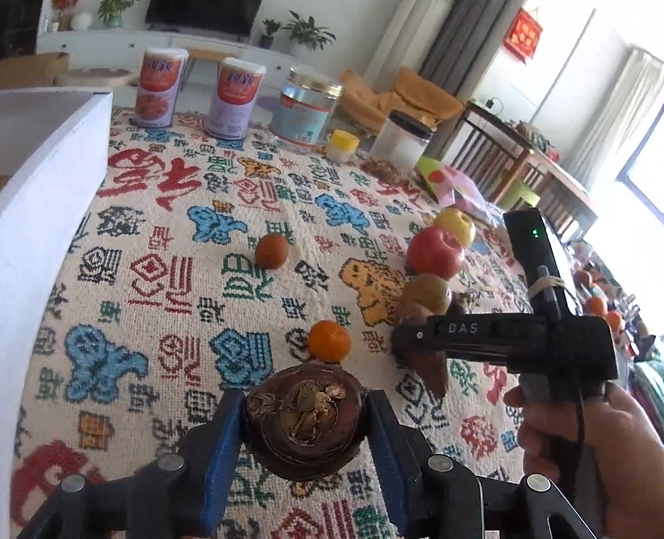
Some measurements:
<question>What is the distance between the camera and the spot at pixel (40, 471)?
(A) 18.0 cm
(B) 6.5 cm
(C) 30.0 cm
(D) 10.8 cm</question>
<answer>D</answer>
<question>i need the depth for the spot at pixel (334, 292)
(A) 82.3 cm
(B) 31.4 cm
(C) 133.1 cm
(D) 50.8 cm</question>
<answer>B</answer>
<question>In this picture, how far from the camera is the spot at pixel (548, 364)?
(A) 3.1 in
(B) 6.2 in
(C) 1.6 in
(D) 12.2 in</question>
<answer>B</answer>
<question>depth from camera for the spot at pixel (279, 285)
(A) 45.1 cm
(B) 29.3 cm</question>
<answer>B</answer>
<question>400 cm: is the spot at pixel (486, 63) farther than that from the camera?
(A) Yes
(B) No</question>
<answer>B</answer>
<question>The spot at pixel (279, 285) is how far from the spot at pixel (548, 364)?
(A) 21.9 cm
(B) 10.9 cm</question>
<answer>A</answer>
